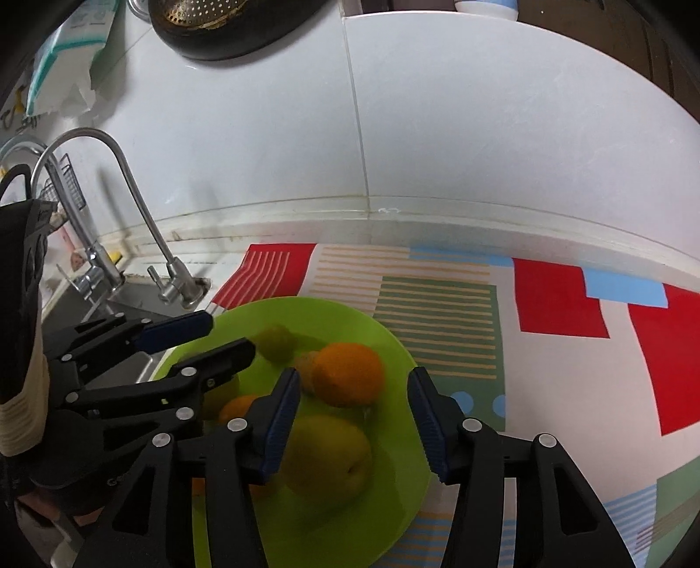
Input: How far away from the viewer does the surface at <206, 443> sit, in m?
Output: 0.069
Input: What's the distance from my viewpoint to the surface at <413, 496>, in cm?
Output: 10.9
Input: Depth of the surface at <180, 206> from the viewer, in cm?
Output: 32.6
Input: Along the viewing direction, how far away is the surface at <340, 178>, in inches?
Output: 9.9
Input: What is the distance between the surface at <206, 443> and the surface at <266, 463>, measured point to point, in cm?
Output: 2.2
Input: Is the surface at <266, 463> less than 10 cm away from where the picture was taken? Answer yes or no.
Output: Yes.
